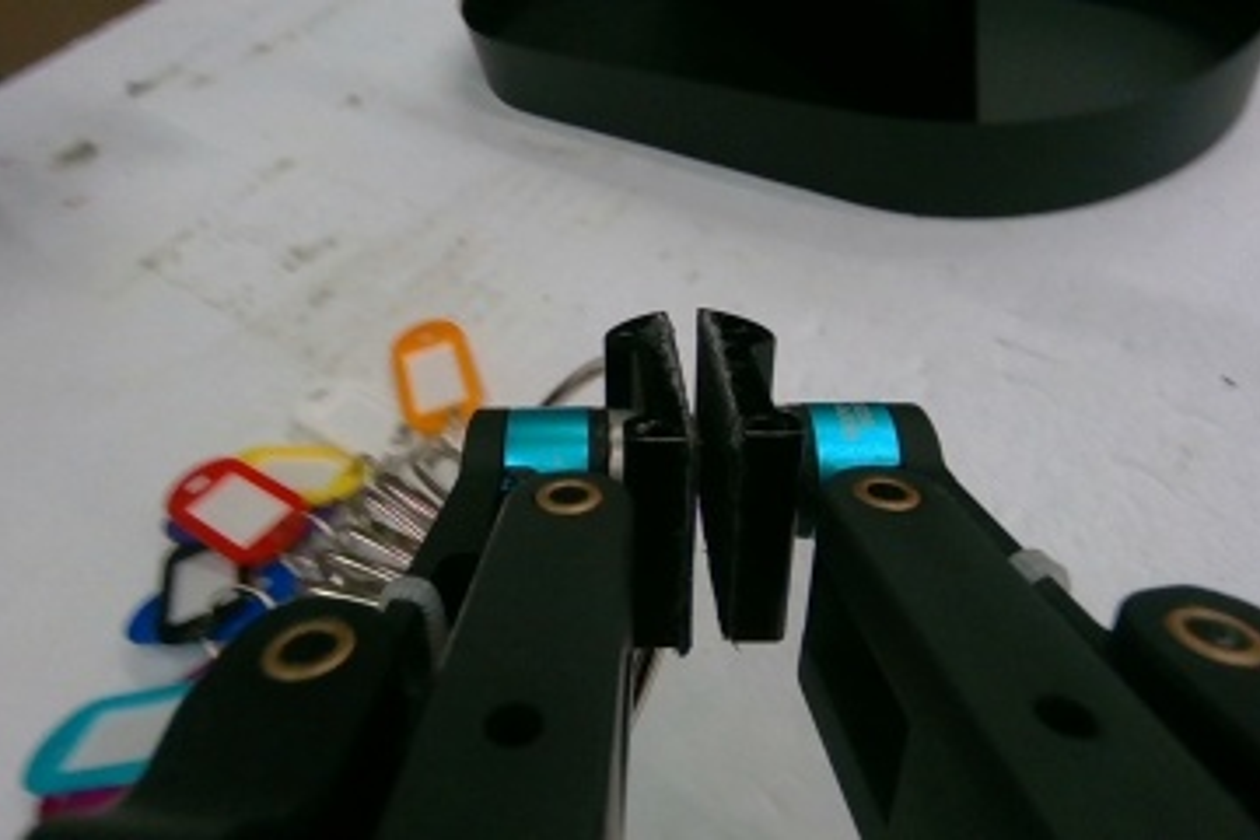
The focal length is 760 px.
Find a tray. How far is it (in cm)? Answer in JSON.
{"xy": [859, 134], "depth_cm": 20.7}
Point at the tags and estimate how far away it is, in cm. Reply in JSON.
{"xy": [239, 509], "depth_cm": 18.7}
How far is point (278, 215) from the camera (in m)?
0.30
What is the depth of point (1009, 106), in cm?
23.6
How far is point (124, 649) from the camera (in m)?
0.18
